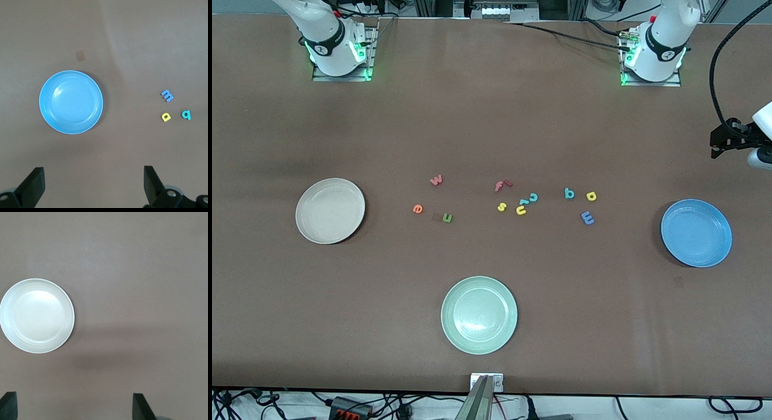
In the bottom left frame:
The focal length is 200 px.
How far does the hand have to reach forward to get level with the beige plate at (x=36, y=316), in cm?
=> 37.9 cm
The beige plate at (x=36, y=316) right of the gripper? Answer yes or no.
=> no
